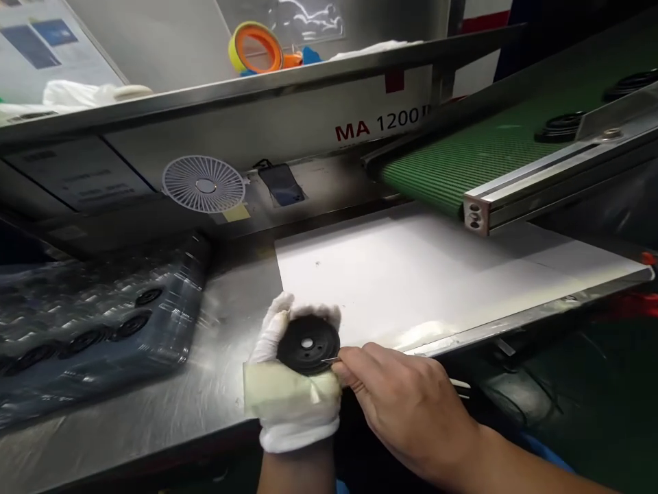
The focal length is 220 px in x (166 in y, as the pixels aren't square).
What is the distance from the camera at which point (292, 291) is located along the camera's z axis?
0.44m

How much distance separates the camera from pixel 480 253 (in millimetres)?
425

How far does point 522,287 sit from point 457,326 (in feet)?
0.48

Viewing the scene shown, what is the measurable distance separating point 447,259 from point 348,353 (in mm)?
334

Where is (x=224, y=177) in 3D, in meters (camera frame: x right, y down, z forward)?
(-0.214, -0.188, 0.438)

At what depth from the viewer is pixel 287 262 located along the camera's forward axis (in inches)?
20.74

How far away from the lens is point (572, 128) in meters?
0.27

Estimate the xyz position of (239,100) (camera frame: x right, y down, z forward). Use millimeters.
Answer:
(-183, -399, 433)

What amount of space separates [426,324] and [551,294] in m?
0.20

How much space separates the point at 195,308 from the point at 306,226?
0.72 m

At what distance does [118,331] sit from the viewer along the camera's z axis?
1.166ft

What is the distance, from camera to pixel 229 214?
2.057 feet

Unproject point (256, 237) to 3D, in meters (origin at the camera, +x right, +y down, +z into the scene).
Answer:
(-0.305, -0.052, 0.898)

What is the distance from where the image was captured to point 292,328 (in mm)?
235

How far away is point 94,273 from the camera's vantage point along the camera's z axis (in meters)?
0.56

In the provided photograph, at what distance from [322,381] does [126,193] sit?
29.98 inches

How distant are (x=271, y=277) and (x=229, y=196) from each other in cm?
25.1

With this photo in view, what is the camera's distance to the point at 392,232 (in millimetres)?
547
